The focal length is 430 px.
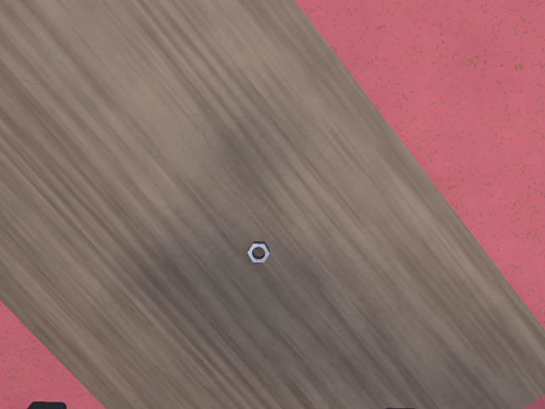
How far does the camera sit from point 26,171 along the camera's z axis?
0.292 metres

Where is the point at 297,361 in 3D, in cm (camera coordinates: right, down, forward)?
(1.8, 11.3, 31.0)

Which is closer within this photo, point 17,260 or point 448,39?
point 448,39

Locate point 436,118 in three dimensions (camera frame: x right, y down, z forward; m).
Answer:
(0.105, -0.055, 0.275)

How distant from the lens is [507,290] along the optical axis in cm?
29.2

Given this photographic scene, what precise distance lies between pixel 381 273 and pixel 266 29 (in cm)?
17.6

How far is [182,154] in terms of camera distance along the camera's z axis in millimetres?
285

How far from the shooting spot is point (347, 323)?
303 millimetres

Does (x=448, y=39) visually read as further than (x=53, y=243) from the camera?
No

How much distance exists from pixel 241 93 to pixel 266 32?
4.0 cm

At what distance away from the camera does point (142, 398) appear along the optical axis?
322mm

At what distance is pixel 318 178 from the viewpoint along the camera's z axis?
284 mm

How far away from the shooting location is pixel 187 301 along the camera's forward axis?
0.305 metres

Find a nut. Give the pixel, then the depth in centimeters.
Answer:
(255,257), 29.2 centimeters

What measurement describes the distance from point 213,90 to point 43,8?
4.57 inches

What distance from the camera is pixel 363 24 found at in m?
0.266

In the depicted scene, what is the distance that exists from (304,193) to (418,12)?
13.2 centimetres
